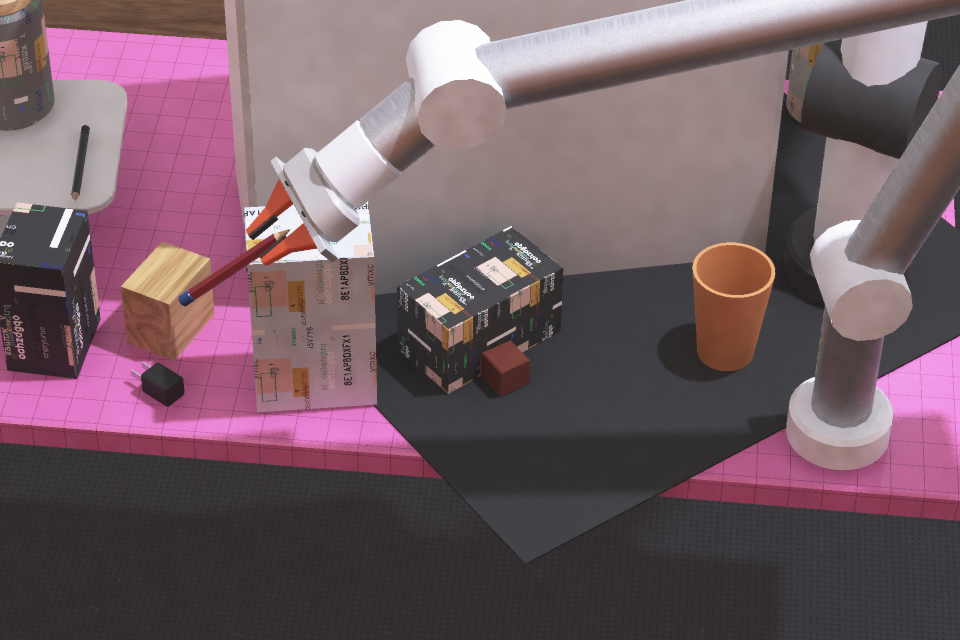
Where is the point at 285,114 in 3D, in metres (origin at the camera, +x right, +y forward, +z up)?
(-0.158, 2.089, 0.167)

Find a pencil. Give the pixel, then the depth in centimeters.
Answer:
(229, 269), 189.3 centimeters

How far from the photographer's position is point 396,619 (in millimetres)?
3146

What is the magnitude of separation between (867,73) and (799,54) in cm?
28.5

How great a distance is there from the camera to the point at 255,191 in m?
2.143

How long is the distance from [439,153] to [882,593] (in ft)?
4.147

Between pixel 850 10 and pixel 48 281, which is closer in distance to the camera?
pixel 850 10

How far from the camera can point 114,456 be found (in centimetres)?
334.2

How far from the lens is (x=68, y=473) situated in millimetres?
3319

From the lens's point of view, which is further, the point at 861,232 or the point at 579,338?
the point at 579,338

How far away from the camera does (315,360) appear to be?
2098mm

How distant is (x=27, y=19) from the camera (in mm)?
2222

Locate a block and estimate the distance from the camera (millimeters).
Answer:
[505,368], 2132 millimeters

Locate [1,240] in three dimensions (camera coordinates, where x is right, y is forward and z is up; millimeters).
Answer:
(-391, 2102, 65)

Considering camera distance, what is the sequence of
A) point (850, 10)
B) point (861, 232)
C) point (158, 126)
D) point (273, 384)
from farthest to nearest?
point (158, 126), point (273, 384), point (861, 232), point (850, 10)

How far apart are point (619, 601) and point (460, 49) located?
4.760ft

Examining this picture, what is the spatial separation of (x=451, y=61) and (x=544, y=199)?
0.386 metres

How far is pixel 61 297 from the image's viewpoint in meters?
2.099

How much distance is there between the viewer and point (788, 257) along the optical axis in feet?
7.364
